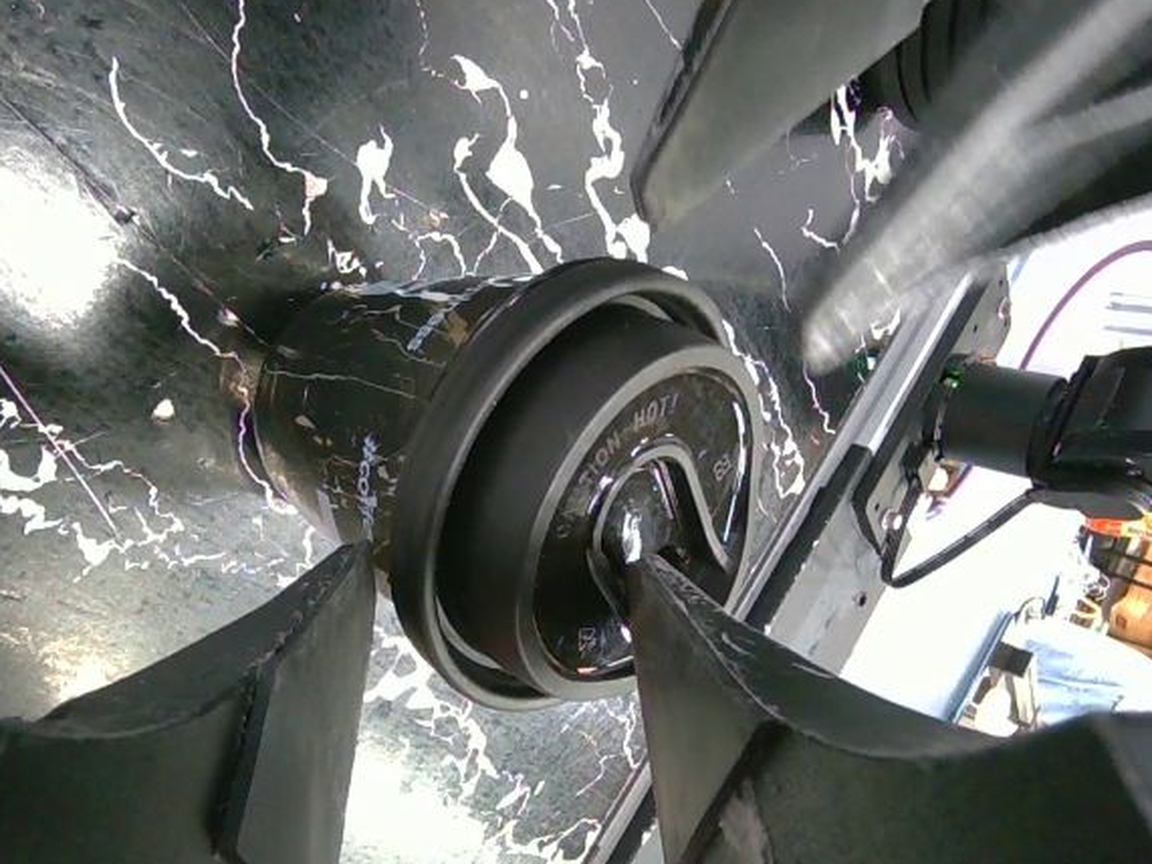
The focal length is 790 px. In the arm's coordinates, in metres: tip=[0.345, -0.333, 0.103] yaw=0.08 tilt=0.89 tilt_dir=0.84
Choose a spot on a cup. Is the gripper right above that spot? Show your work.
Cup: at (352, 439)
Where the gripper would land: (505, 567)
Error right in the picture ≈ -0.016 m
Error up in the picture ≈ 0.022 m
Picture right, in the arm's axes = (cos(yaw), sin(yaw)) = (cos(0.08), sin(0.08)) = (0.997, 0.080)
Picture up, in the arm's axes = (-sin(yaw), cos(yaw)) = (-0.080, 0.997)
Move = error right · picture right + error up · picture up = -0.016 · (0.997, 0.080) + 0.022 · (-0.080, 0.997) = (-0.018, 0.021) m
Goal = tip + move = (0.345, -0.333) + (-0.018, 0.021) = (0.327, -0.312) m
Distance to move = √((-0.018)² + 0.021²) = 0.028 m
Lined up (within 0.02 m)? 0.028 ≥ 0.02, so no
